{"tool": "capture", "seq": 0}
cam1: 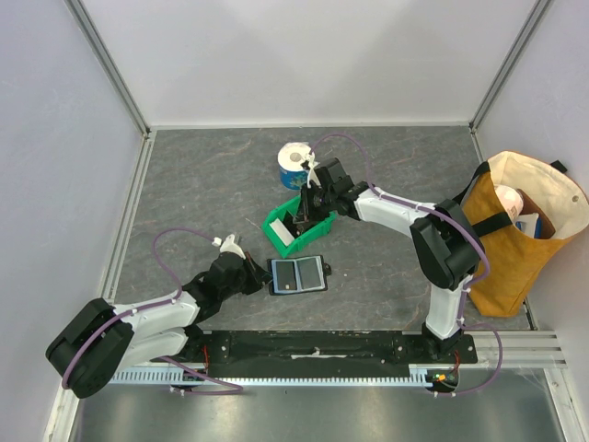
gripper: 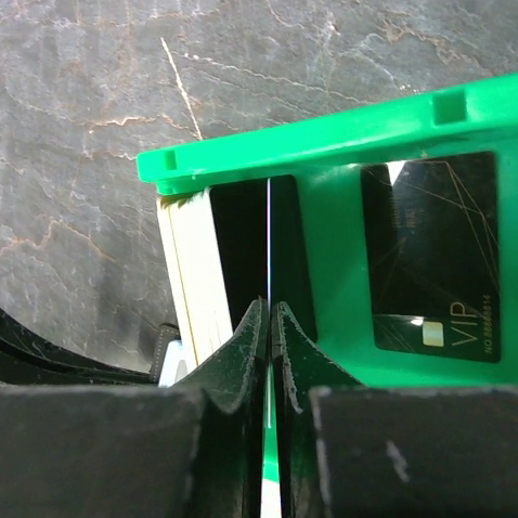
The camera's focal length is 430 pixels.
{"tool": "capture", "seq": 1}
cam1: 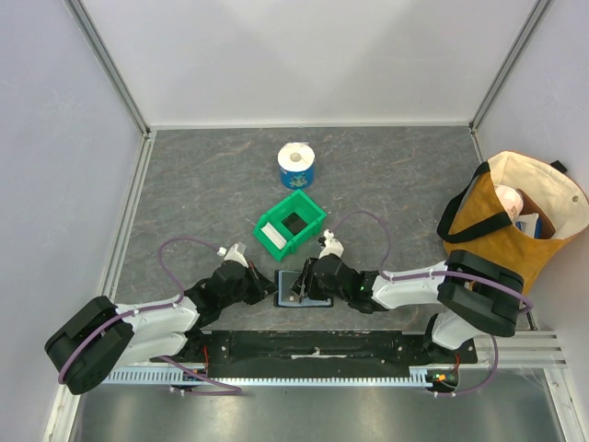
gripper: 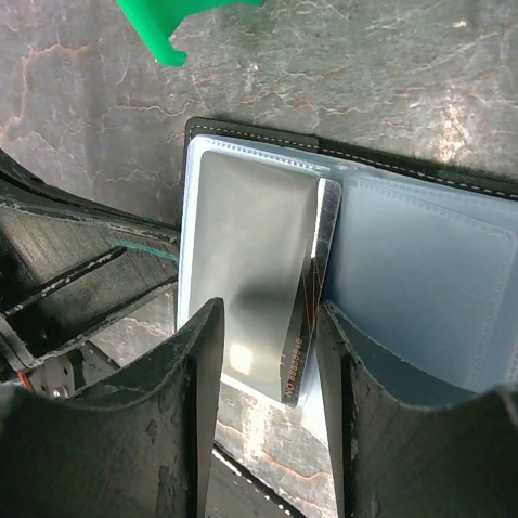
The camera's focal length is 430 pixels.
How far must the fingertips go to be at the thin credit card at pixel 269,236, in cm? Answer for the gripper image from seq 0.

Approx. 4.8 cm.

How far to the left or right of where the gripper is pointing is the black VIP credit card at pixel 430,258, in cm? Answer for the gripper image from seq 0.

Right: 6.8 cm.

